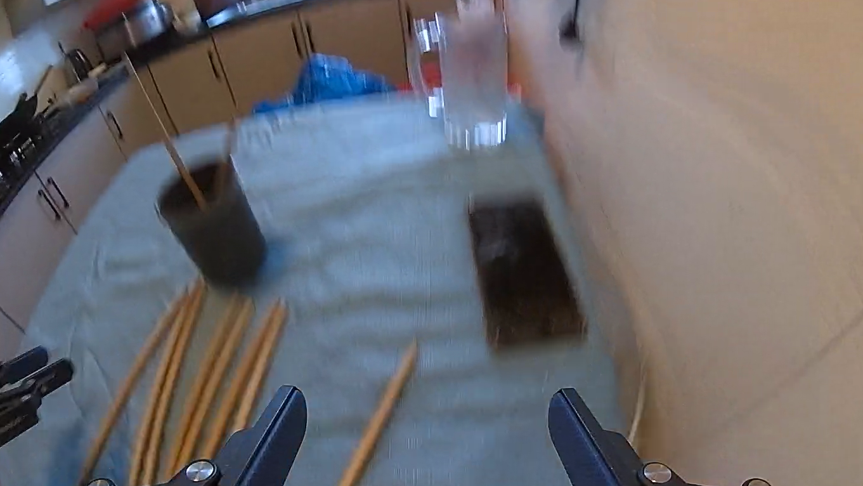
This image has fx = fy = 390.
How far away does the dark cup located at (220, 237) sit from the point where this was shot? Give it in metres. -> 0.298
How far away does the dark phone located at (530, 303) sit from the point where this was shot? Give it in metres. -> 0.299
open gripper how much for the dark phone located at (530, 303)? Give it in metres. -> 0.073
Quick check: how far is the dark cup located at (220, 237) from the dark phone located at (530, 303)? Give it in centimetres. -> 26.4
